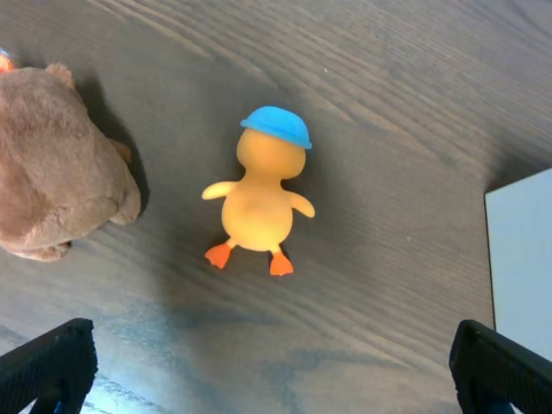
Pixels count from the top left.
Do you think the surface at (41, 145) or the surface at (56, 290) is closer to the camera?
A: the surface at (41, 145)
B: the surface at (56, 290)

A

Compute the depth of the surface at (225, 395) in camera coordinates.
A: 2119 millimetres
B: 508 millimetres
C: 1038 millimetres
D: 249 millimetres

D

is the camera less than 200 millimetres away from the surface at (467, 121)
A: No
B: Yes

A

